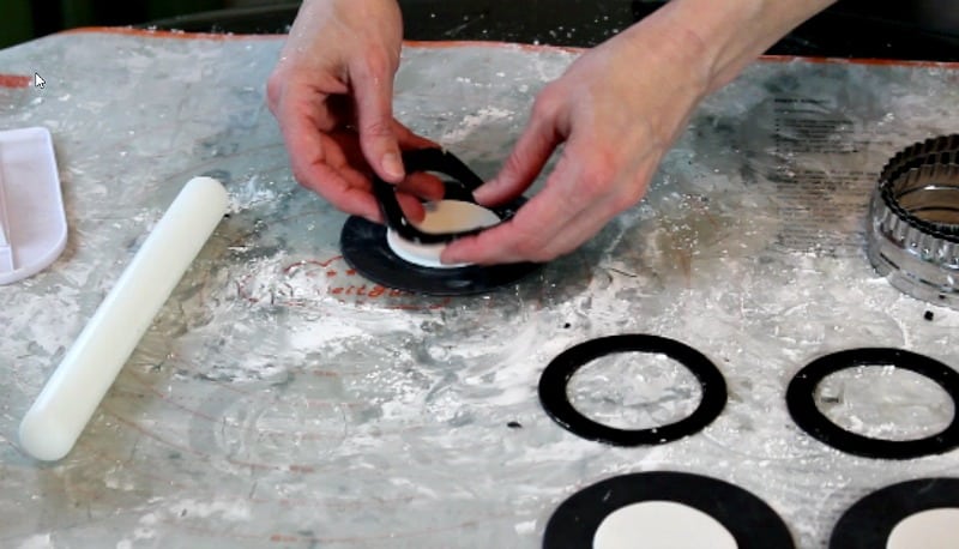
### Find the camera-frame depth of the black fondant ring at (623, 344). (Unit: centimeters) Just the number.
97

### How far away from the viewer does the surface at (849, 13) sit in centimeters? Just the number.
126

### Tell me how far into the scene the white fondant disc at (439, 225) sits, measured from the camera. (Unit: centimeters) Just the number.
103

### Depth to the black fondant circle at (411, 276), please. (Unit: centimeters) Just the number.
102

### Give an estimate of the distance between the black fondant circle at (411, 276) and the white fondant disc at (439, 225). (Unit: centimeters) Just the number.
3

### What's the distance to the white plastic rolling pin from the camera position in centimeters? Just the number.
96

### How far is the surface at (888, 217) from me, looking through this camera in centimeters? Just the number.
99

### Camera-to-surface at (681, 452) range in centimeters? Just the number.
91

